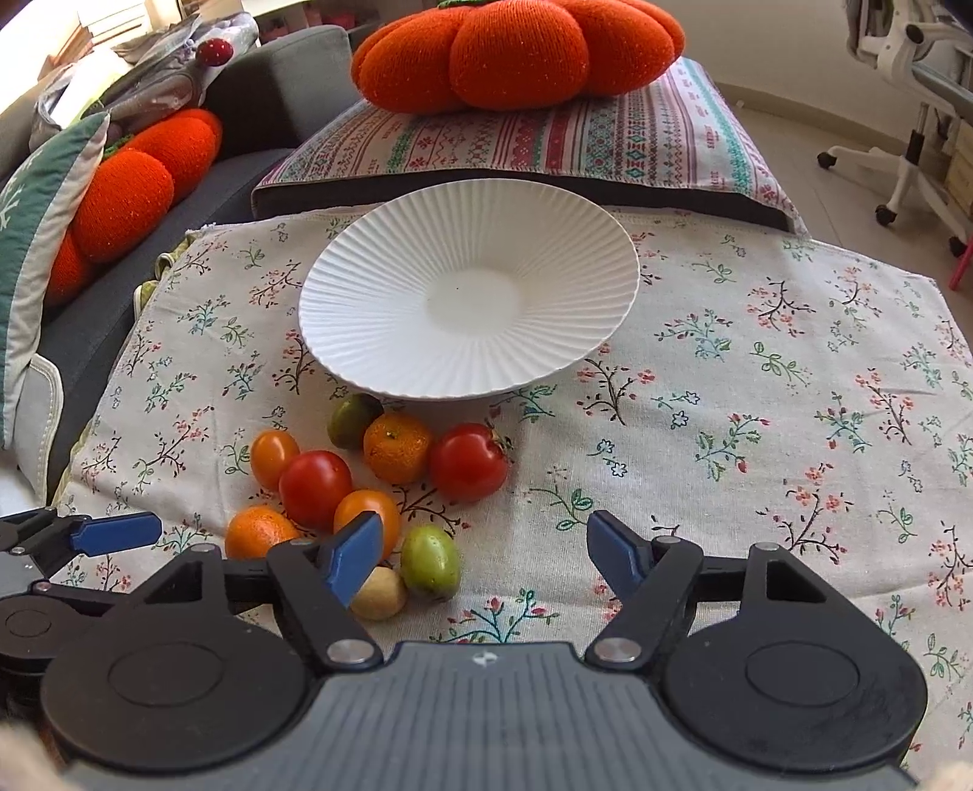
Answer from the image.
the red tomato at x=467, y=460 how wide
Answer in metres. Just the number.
0.037
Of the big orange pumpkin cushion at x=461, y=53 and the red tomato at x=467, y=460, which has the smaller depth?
red tomato
